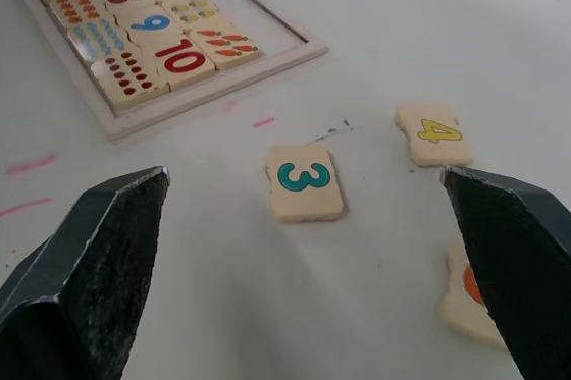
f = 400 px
how far apart the small tile located at (x=306, y=195) and the puzzle board located at (x=157, y=32)
In cm, please. 13.1 cm
At what distance from the camera does the puzzle board located at (x=157, y=32) appear (cm)? 22.2 cm
Check whether the width of the small tile located at (x=306, y=195) is under 4.3 cm. Answer yes or no. Yes
